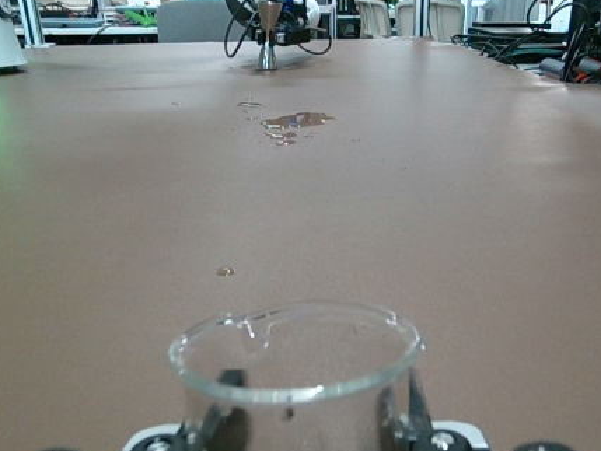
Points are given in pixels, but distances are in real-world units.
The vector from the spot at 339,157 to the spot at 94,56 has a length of 106 centimeters.
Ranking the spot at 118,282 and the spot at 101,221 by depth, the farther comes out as the spot at 101,221.
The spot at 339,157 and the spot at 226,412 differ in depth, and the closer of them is the spot at 226,412.
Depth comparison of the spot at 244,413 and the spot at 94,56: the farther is the spot at 94,56.
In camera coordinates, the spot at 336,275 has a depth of 28 centimeters.
